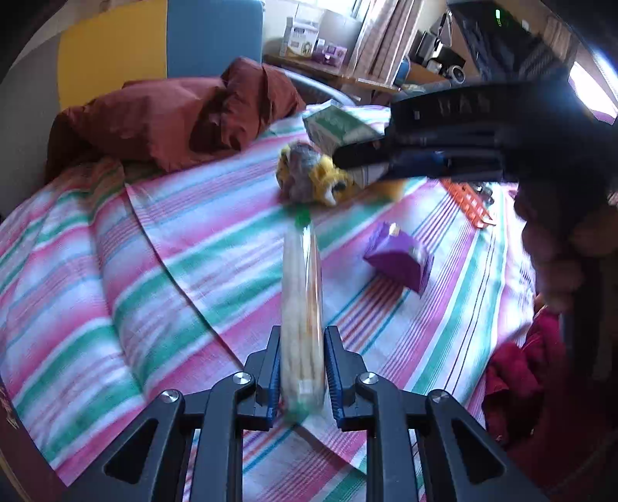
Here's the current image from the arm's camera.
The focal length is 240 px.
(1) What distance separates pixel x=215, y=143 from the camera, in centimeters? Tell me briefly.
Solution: Pixel x=215, y=143 lies at roughly 22.9 cm from the camera.
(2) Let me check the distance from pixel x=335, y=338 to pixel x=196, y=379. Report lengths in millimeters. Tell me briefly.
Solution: The direct distance between pixel x=335, y=338 and pixel x=196, y=379 works out to 84 mm.
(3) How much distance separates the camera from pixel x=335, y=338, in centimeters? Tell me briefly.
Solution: Along the camera's viewing axis, pixel x=335, y=338 is 10.3 cm out.
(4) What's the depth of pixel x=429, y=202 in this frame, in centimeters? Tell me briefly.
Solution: Pixel x=429, y=202 lies at roughly 27.6 cm from the camera.
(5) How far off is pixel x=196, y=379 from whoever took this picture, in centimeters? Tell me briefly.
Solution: Relative to the camera, pixel x=196, y=379 sits at a depth of 11.8 cm.
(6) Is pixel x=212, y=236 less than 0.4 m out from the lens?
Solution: yes
